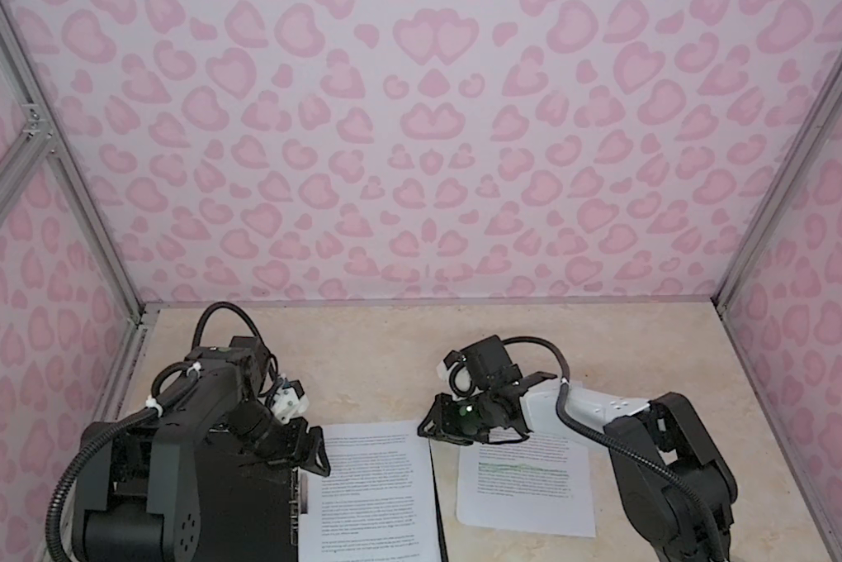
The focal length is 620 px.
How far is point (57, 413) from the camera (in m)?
1.017
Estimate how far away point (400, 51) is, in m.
0.903
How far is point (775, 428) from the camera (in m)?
1.098
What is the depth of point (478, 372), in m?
0.882
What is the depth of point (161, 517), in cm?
52.7
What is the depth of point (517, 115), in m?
0.980
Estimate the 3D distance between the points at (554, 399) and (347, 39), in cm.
58.7
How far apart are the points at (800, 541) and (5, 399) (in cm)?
119.4
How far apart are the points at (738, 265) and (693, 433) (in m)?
0.729
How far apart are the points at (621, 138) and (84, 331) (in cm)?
97.5
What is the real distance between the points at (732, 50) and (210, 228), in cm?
88.5
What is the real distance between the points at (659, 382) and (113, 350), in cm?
103.0
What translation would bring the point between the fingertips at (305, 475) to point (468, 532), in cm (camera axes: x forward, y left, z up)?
0.2, -24.6, -8.7
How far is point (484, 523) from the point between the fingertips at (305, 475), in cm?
28.1
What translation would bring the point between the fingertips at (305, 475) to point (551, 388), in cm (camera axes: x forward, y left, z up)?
-16.9, -32.9, 14.0
